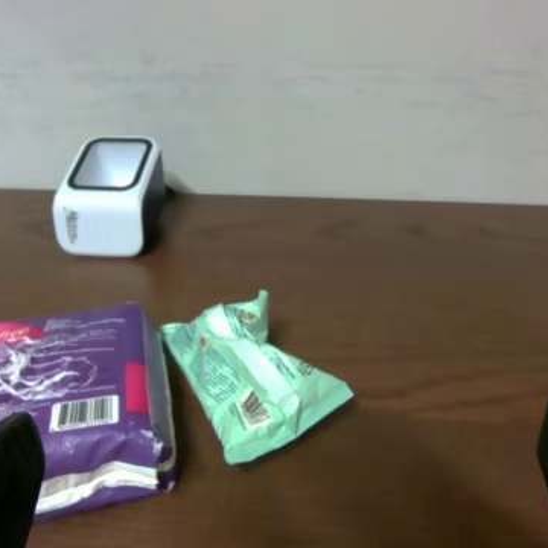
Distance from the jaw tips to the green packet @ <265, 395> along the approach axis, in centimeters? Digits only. 15.8
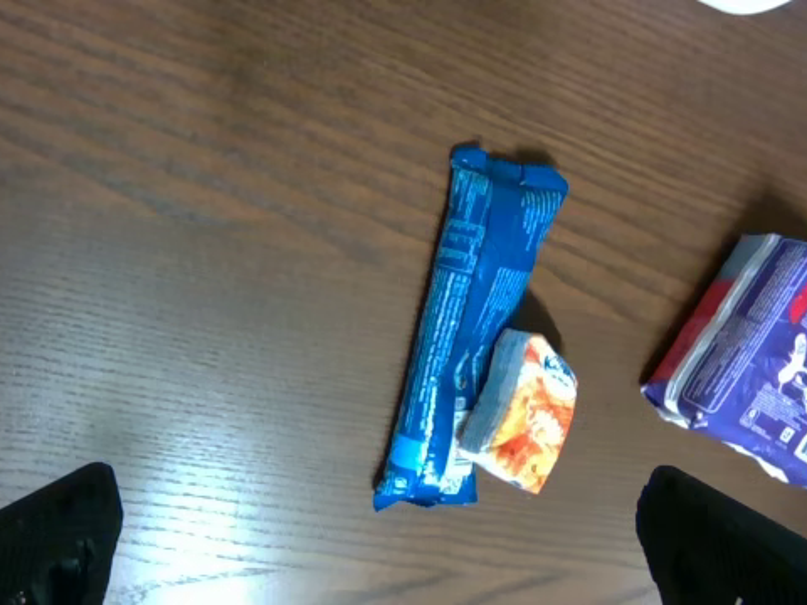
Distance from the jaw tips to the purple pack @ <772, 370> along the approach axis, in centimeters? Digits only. 18.4
